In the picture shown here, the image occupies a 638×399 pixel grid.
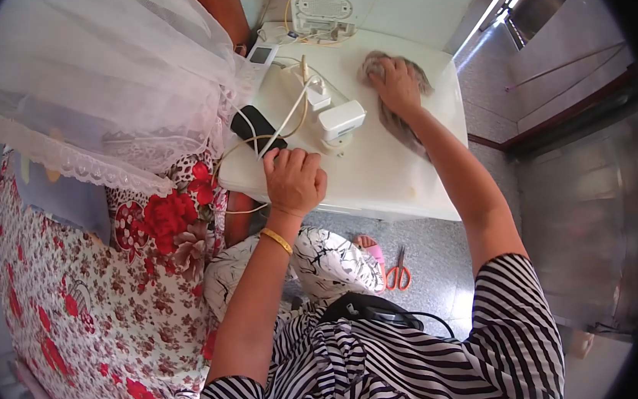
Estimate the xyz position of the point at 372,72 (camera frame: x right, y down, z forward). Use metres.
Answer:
(0.102, -0.233, 0.382)

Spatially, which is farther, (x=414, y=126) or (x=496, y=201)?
(x=414, y=126)

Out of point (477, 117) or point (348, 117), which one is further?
point (477, 117)

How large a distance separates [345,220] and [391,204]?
0.493m

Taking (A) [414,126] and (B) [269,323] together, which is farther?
(A) [414,126]

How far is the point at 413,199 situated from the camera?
0.375 meters

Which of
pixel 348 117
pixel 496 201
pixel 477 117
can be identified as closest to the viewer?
pixel 496 201

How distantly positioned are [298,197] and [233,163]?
13.0 cm

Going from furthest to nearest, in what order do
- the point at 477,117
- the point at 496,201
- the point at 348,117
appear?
the point at 477,117 > the point at 348,117 > the point at 496,201

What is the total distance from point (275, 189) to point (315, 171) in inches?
2.54

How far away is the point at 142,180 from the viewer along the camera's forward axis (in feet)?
0.778

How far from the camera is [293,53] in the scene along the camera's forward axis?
39.9cm

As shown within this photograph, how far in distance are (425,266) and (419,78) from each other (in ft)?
2.335

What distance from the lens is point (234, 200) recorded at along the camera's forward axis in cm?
57.2

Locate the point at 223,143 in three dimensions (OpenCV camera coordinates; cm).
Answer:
(-15.8, -9.4, 36.3)

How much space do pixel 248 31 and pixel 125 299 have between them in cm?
66.0

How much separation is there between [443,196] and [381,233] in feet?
1.652

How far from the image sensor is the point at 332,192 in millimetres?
376

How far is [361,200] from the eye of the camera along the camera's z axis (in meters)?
0.372

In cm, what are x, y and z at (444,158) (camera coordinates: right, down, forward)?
(18.2, -5.9, 30.4)

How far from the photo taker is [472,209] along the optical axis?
0.864ft

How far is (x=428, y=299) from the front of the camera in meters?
0.831

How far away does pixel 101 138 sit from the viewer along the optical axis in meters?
0.321
